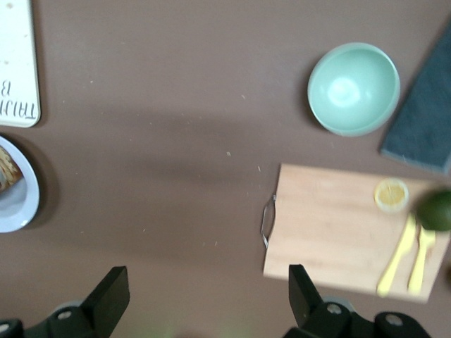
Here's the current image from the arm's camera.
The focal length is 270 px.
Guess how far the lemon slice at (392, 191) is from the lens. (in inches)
19.4

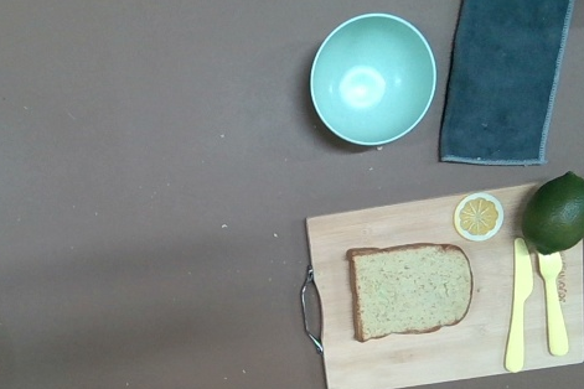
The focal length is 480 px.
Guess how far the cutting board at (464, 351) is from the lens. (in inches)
24.0

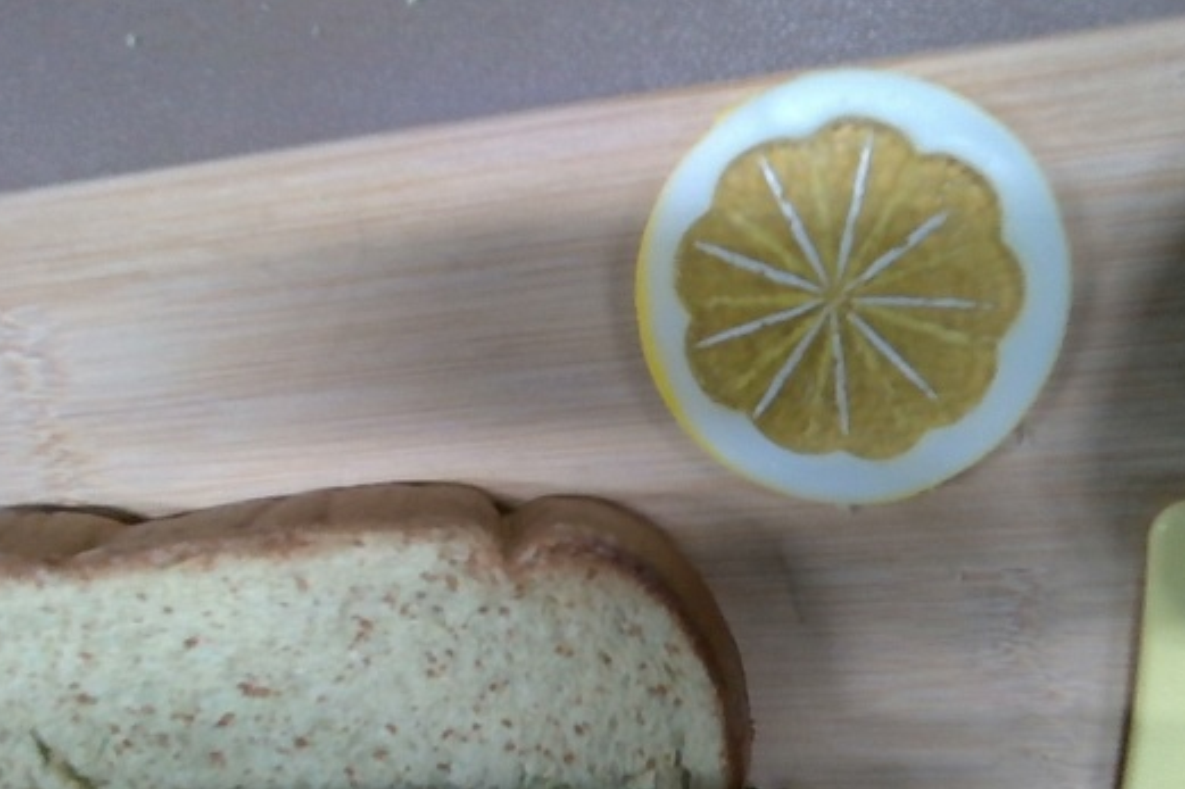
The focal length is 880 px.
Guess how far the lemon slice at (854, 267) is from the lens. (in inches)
4.7

